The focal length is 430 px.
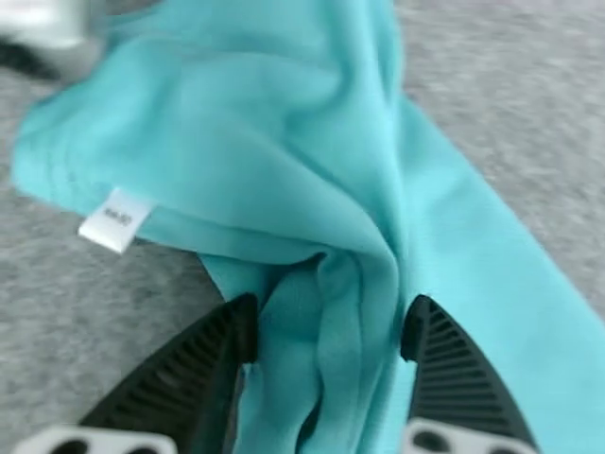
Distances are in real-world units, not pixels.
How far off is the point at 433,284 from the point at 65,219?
0.402ft

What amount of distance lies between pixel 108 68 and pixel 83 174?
37 mm

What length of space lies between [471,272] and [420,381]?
67 millimetres

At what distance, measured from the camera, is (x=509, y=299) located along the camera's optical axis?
0.14 metres

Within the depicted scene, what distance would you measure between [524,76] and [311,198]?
112mm

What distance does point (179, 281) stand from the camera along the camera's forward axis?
142 millimetres

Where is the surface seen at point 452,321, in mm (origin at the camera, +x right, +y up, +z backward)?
(40, -25, -109)

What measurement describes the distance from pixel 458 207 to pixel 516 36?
3.49 inches

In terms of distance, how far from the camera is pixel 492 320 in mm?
143

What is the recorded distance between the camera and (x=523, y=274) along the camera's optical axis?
14.6cm

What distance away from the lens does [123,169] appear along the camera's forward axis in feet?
0.44

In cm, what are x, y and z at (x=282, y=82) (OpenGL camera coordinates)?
(-0.5, 4.7, -14.5)

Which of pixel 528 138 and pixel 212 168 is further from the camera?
pixel 528 138

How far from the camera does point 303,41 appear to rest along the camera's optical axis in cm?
15.2

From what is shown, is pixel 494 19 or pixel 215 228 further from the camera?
pixel 494 19

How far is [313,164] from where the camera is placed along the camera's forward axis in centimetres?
14.3

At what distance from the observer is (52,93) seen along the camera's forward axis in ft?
0.49

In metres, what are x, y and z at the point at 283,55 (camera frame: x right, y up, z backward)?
(-0.005, 0.058, -0.151)

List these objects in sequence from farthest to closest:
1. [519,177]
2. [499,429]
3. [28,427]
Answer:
1. [519,177]
2. [28,427]
3. [499,429]

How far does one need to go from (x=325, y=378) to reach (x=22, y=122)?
0.424ft

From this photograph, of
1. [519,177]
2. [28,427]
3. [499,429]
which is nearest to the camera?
[499,429]

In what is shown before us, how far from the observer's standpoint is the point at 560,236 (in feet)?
0.54
